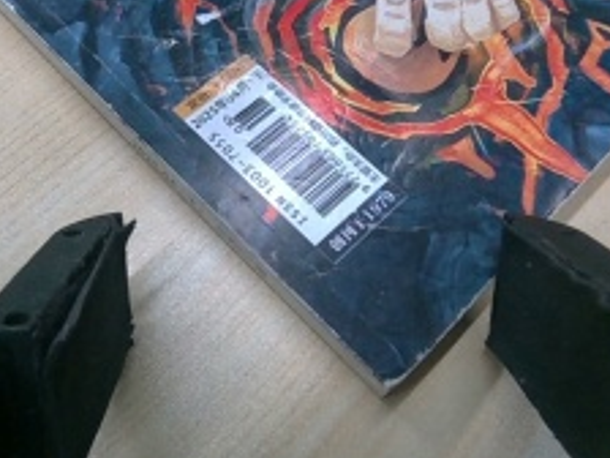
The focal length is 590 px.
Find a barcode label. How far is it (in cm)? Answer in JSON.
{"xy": [295, 151], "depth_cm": 11.9}
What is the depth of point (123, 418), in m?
0.10
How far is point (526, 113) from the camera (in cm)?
12.4
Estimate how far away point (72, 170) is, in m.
0.12
